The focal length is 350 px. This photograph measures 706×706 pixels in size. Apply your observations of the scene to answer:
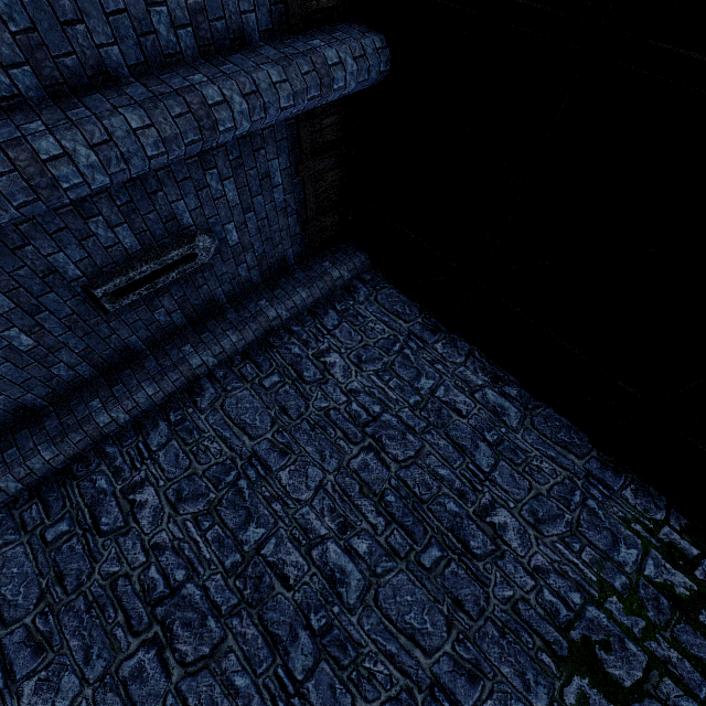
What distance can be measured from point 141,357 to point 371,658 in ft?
17.3

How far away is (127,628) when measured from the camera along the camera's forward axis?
4.18 meters

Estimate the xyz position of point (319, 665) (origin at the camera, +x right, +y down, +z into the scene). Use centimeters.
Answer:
(-39, 359, 405)

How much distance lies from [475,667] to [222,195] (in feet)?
22.1

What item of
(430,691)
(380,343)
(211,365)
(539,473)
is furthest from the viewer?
(380,343)

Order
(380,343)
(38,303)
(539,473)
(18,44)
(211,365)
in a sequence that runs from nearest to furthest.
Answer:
(18,44)
(38,303)
(539,473)
(211,365)
(380,343)

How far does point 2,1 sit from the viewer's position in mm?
2682

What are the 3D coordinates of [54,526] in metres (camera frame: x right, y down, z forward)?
(-3.99, 2.32, 4.72)

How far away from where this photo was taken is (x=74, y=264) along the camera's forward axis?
13.8 ft

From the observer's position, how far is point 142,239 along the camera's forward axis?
4586 mm

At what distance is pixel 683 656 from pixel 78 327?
8599 mm

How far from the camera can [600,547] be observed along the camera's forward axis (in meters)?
4.77

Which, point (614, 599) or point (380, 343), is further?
point (380, 343)

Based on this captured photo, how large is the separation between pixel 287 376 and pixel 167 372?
1.89 meters

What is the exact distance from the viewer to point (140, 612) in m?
4.26

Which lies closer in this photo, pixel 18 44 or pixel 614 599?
pixel 18 44

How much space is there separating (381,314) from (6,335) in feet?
17.6

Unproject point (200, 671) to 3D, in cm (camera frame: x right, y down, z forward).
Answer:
(-173, 360, 400)

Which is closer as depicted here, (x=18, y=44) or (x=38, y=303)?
(x=18, y=44)

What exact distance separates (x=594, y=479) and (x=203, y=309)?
6744 millimetres

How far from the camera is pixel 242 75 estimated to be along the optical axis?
3582 mm

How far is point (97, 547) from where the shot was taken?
181 inches

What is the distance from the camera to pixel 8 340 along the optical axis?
4.27 m
